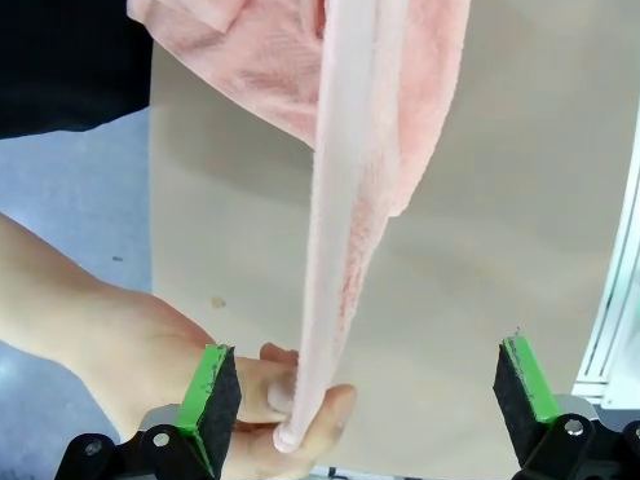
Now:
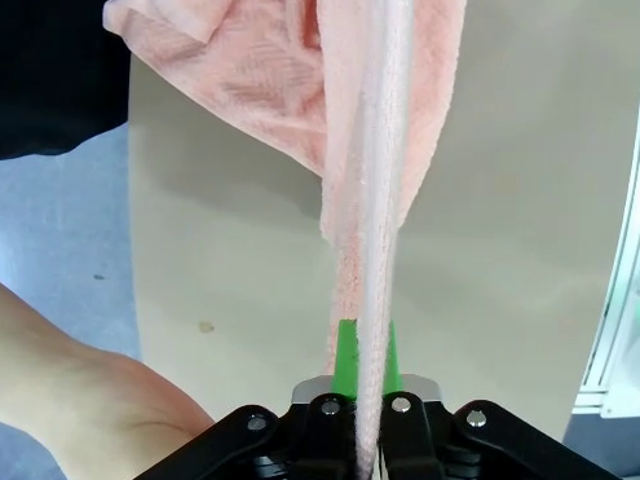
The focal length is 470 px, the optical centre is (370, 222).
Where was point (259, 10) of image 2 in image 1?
[274, 2]
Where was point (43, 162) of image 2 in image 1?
[68, 143]
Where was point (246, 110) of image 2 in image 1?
[261, 96]
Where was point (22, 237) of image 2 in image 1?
[43, 218]
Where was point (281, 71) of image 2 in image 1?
[295, 60]
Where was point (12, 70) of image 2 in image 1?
[40, 55]
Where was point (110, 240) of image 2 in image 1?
[130, 222]
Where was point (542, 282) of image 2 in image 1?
[541, 268]
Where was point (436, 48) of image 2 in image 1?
[441, 40]
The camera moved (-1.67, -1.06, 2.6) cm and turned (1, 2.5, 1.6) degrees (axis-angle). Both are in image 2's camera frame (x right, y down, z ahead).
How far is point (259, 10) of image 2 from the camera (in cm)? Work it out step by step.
Match in image 1: (274, 2)
Lens distortion: too large to triangulate
Depth ~ 46.8 cm
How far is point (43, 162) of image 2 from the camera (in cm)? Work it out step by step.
Match in image 1: (68, 143)
Lens distortion: too large to triangulate
Depth ~ 142.9 cm
